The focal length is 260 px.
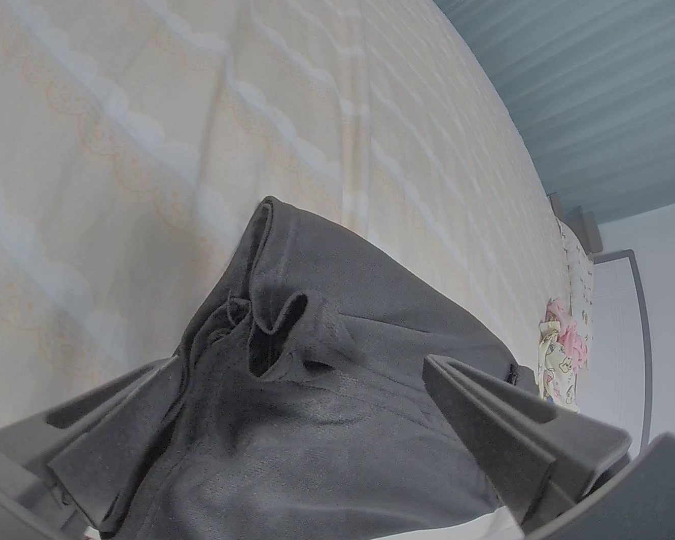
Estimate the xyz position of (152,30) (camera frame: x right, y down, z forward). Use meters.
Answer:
(-0.110, -0.145, 0.096)

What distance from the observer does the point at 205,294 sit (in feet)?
0.362

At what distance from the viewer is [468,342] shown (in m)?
0.261

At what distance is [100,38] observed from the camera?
2.93 inches

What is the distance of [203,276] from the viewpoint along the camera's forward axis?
11.1cm

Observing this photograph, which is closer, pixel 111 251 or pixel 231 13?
pixel 111 251

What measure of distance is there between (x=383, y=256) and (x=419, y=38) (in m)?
0.489

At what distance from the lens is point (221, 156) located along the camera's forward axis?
123 mm

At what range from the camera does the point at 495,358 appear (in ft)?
1.025

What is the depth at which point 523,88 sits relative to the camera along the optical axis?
3.463 feet

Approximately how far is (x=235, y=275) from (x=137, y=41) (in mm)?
152

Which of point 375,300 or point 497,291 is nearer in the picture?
point 375,300

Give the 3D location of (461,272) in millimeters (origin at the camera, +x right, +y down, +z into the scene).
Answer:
(137, 5, 284)

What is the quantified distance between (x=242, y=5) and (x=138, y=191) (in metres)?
0.180

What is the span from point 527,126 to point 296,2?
1624 millimetres

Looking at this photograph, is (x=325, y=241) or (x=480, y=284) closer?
(x=325, y=241)

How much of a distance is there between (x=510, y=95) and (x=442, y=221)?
1.481m

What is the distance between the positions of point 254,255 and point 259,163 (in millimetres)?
56

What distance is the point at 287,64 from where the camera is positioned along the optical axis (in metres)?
0.165

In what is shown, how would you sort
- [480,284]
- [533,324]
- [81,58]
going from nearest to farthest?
[81,58] < [480,284] < [533,324]

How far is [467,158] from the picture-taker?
1.188ft

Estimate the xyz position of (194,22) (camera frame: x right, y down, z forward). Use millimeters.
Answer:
(-93, -167, 113)

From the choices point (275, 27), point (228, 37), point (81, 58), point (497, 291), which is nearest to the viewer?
point (81, 58)
